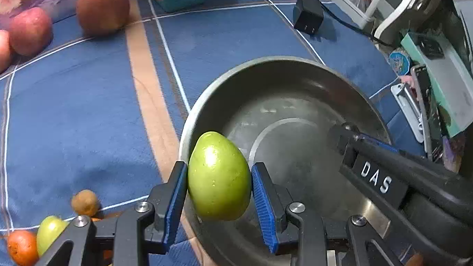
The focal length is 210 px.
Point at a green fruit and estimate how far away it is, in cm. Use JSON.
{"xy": [220, 178], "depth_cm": 9.7}
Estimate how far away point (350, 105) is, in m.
0.218
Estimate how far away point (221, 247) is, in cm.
12.9
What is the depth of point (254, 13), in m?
0.304
